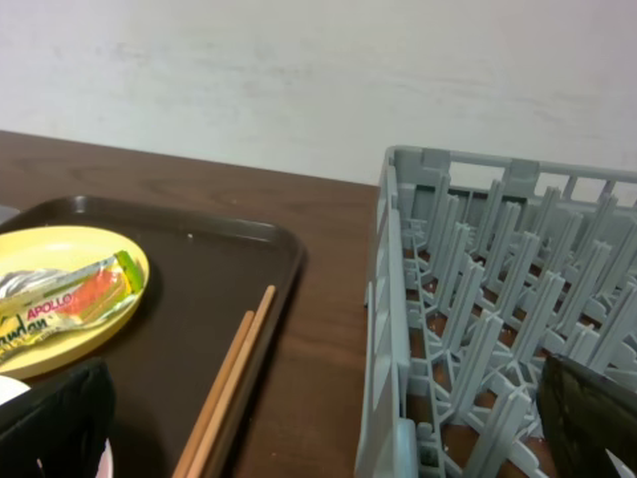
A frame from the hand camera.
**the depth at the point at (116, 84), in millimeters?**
614 millimeters

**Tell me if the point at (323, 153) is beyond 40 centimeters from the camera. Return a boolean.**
True

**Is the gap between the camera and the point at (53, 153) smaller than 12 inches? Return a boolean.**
False

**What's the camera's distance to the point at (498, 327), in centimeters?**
23.6 centimeters

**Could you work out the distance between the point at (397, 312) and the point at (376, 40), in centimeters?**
41.3 centimeters

